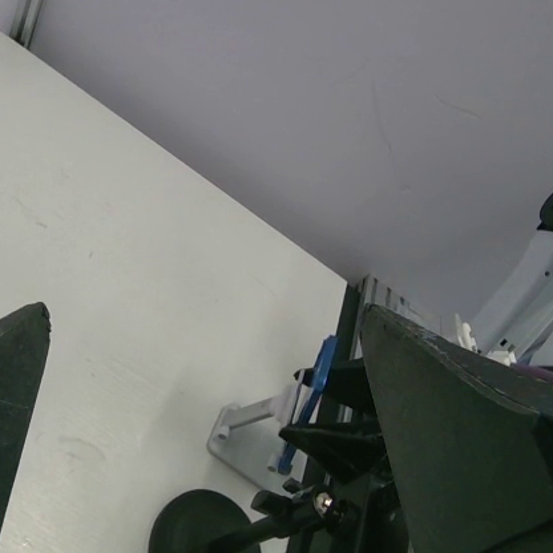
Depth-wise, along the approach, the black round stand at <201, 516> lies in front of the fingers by 1.4 in.
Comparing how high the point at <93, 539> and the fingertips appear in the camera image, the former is lower.
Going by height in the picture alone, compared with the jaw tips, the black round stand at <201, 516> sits lower.
